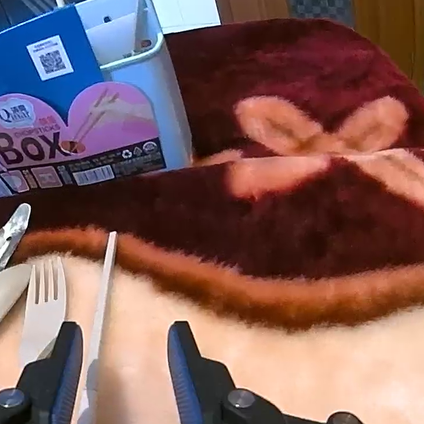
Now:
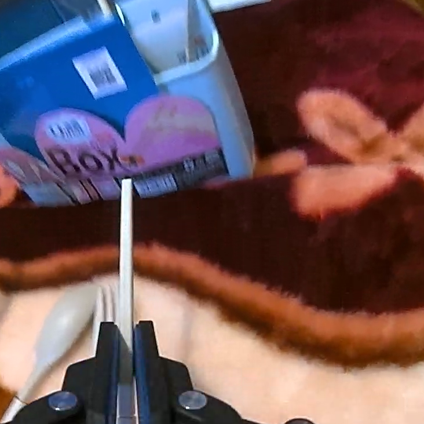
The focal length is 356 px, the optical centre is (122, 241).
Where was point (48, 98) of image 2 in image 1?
[0, 82]
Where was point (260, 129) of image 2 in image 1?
[199, 131]
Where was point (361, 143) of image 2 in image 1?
[297, 143]
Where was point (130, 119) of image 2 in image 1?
[74, 104]
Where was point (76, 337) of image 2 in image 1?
[5, 313]
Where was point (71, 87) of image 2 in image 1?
[22, 72]
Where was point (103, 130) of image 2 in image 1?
[48, 115]
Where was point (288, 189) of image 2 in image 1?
[223, 175]
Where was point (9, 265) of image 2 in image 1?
out of view
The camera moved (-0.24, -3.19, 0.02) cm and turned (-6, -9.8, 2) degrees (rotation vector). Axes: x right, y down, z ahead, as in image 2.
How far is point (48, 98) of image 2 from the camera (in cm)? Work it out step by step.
Match in image 1: (0, 82)
Lens distortion: too large to triangulate
Depth ≈ 18.6 cm
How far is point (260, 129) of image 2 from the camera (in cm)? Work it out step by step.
Match in image 1: (199, 131)
Lens distortion: too large to triangulate
Depth ≈ 23.5 cm
